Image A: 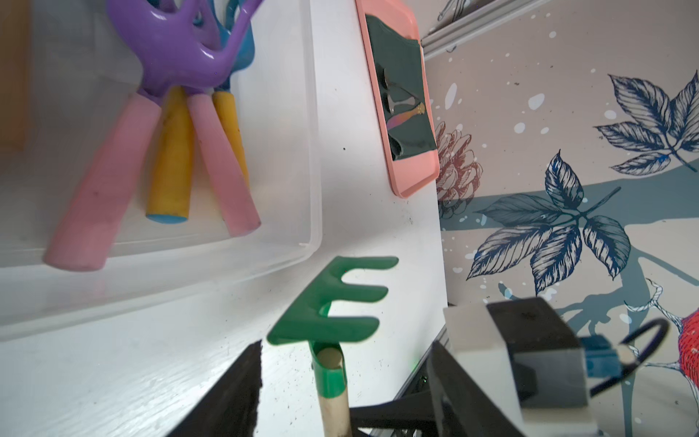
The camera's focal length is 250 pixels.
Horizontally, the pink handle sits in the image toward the left.
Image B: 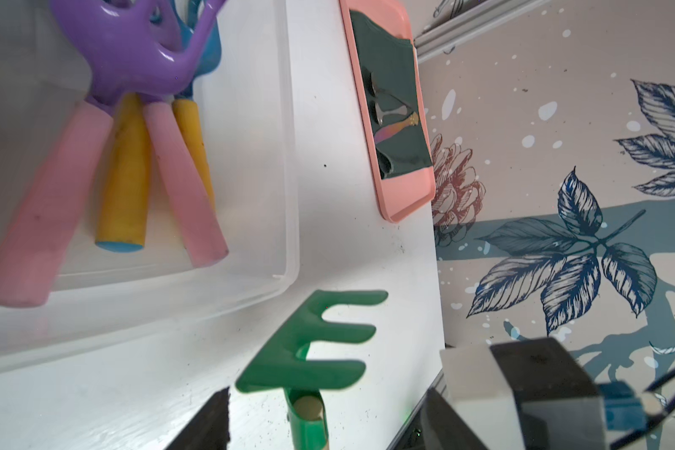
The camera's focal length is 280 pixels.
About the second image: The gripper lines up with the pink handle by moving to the left.
